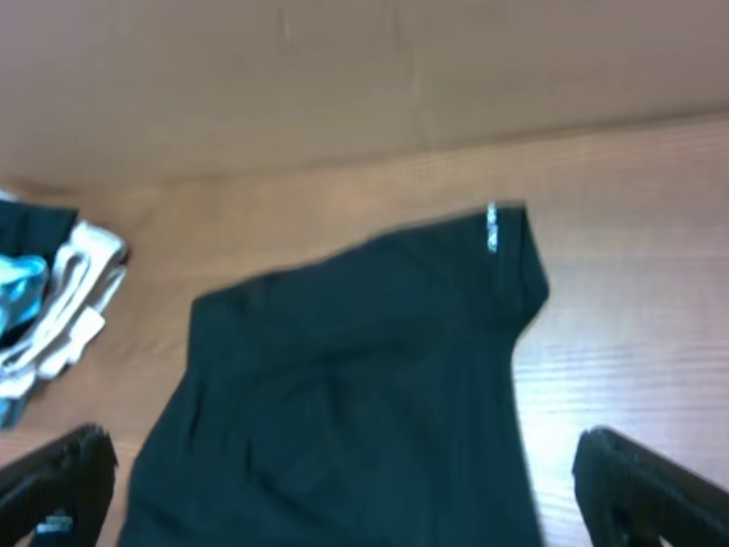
From the hand's current position, the black cloth located at x=333, y=439 is to the left.
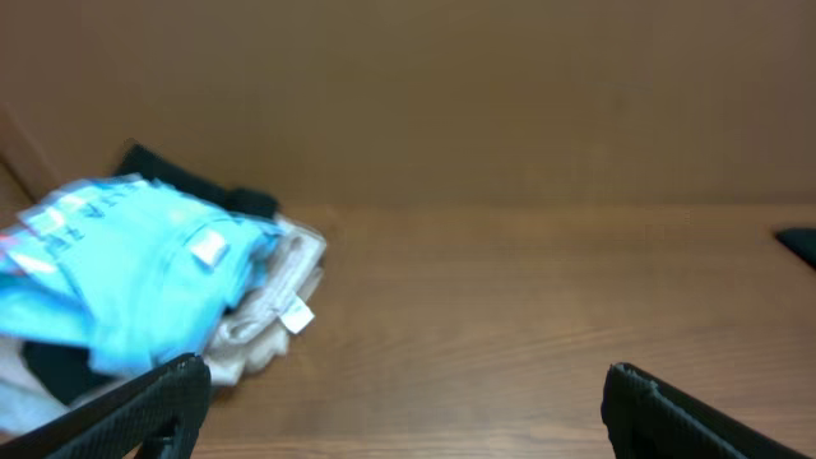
From the hand's current position, the black cloth located at x=58, y=362 is to the left.
